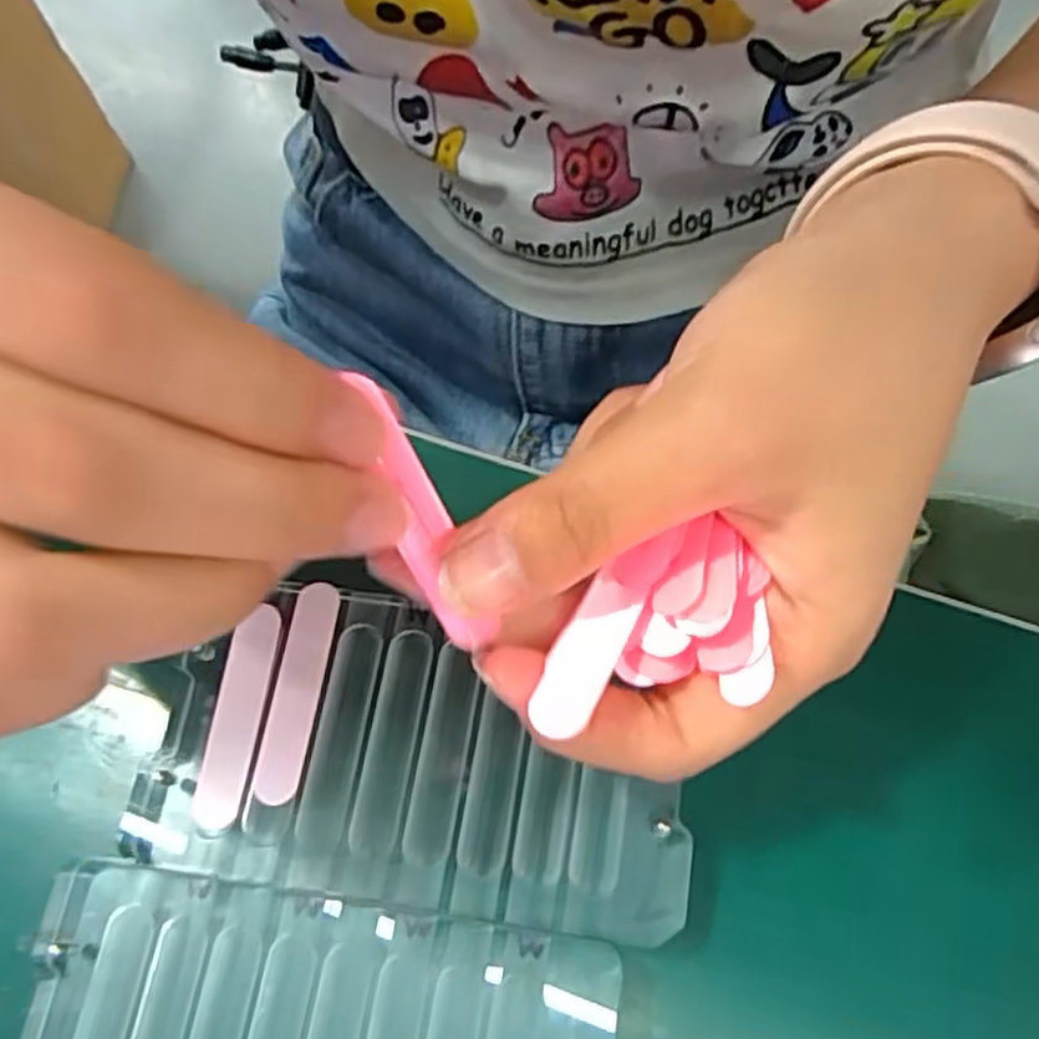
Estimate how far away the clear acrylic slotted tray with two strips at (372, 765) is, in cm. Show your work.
Opposite edges: (131, 789), (691, 882)
Real span ≈ 12.4 cm
Apparent span = √((691 - 131)² + (882 - 789)²) = 568 px
Focal length ≈ 830 px
Distance from the camera = focal length · real span / apparent span = 830 · 12.4 / 568 = 18.1 cm
